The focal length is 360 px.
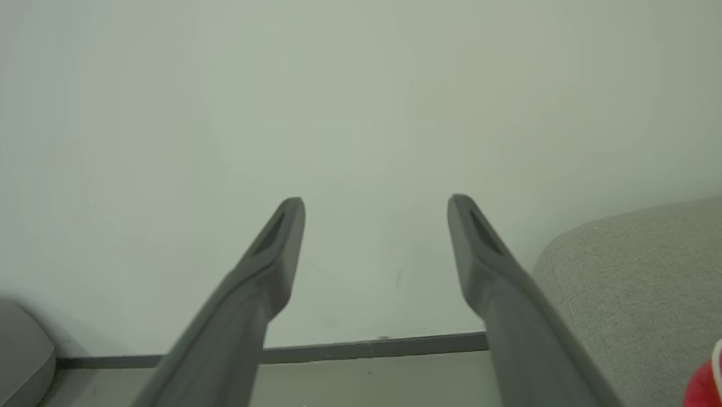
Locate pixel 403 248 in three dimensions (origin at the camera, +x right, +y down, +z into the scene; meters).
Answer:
(0.072, 0.073, 0.598)

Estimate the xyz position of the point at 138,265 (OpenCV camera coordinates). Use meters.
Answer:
(-0.476, 0.132, 0.767)

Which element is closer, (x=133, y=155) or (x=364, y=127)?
(x=364, y=127)

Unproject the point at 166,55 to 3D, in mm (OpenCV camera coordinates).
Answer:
(-282, -215, 513)

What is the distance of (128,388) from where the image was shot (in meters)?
0.879

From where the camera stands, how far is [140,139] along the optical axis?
60.3cm

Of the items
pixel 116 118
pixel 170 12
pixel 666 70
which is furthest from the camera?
pixel 116 118

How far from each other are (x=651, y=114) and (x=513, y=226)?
0.710 feet

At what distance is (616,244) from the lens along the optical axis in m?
0.345

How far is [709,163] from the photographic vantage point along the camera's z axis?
0.431 meters

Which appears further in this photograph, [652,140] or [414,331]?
[414,331]

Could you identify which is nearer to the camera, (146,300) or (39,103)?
(39,103)

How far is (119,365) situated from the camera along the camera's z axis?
3.195ft

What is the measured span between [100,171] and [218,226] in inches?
9.69

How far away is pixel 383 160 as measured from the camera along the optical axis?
52.7cm

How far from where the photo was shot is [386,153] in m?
0.519

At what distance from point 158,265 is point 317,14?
1.995 ft

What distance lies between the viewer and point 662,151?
1.435ft

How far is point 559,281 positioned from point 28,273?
3.745ft

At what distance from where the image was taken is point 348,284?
666 mm

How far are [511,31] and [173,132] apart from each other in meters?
0.515

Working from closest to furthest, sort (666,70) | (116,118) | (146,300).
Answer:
(666,70), (116,118), (146,300)

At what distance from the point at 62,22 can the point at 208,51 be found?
24.0cm
